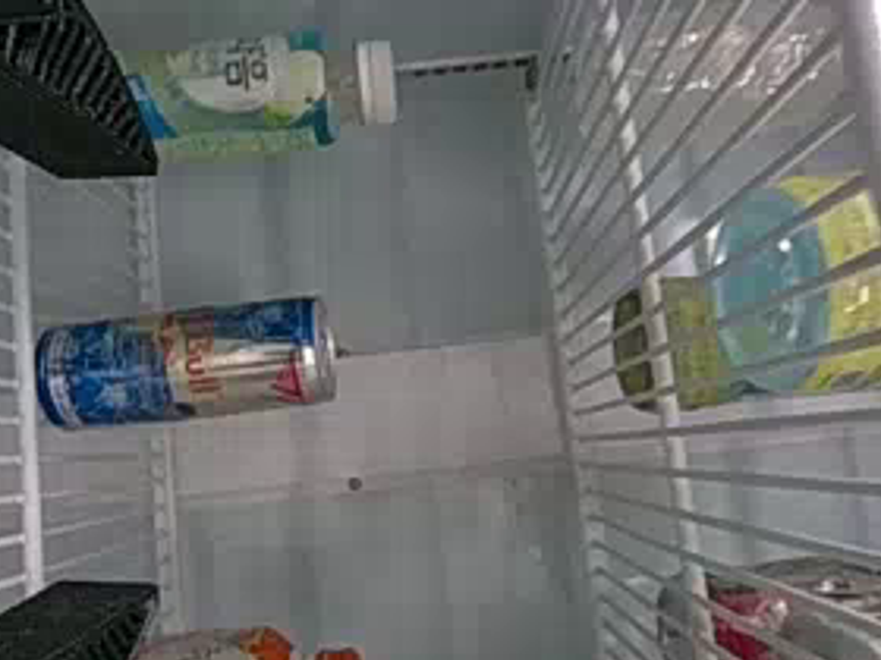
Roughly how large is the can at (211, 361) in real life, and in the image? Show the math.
Physical span ≈ 13.3 cm
Endpoints: (40, 383), (333, 346)
Apparent span = √((333 − 40)² + (383 − 346)²) = 295 px
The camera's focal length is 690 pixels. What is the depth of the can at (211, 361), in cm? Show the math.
Distance from the camera = focal length × physical span ÷ apparent span = 690 × 13.3 ÷ 295 = 31.1 cm
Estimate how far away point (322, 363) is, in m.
0.312
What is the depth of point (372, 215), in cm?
49.0
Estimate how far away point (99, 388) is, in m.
0.308
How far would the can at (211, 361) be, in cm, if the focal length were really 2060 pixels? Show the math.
Distance from the camera = focal length × physical span ÷ apparent span = 2060 × 13.3 ÷ 295 = 92.9 cm
